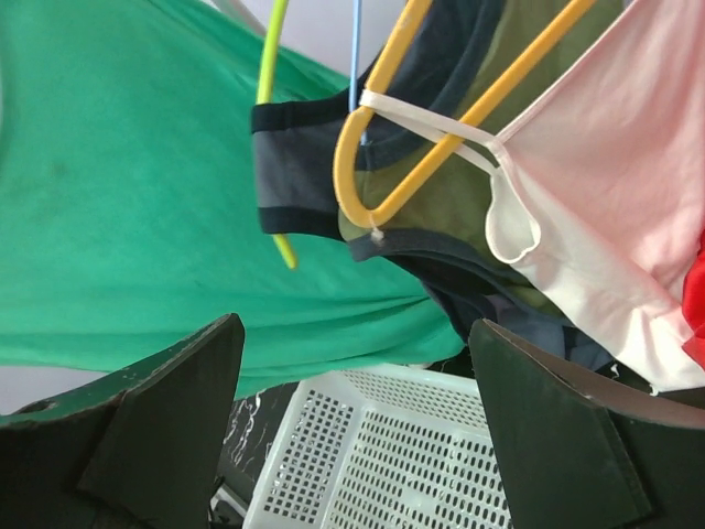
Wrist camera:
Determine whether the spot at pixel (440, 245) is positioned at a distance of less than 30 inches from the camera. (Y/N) Y
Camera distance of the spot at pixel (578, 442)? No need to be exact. about 8 centimeters
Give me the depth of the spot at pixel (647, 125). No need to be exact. about 32 centimeters
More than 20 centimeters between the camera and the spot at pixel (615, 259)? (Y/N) Y
